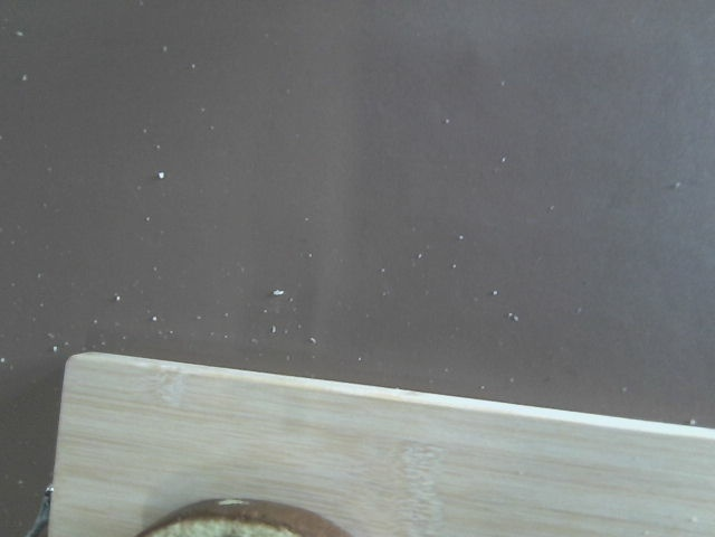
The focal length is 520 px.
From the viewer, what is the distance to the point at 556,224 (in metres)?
0.222

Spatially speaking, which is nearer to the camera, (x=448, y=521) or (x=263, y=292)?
(x=448, y=521)

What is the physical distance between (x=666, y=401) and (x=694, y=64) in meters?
0.141

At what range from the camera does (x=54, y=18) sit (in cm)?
26.1

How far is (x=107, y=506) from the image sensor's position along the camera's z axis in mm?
229

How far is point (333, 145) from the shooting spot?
0.237 metres

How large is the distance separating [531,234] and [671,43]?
10.0cm

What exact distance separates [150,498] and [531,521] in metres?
0.161

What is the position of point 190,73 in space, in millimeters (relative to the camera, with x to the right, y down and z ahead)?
(-81, -93, 249)

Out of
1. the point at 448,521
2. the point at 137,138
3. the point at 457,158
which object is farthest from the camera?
the point at 137,138

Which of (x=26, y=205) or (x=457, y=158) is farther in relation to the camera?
(x=26, y=205)

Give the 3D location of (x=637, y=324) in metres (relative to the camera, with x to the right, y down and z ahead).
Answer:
(0.116, 0.024, 0.216)

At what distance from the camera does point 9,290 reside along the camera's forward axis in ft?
0.847

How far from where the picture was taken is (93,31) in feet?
0.844

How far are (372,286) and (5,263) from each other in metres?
0.187

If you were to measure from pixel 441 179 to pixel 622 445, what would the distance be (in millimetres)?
130

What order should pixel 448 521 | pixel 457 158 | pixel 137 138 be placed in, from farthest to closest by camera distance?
pixel 137 138
pixel 457 158
pixel 448 521

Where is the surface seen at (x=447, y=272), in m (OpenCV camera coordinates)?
(0.039, 0.002, 0.228)

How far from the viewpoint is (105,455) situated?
23.0 cm

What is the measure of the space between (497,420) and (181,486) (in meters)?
0.138

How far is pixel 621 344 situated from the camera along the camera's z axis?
8.51 inches

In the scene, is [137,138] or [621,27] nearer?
[621,27]

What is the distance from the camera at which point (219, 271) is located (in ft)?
0.796
